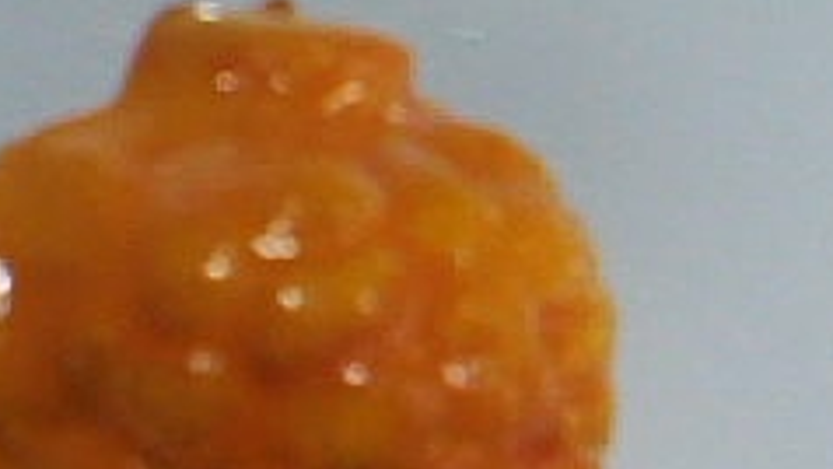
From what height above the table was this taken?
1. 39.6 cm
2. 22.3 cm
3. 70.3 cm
2
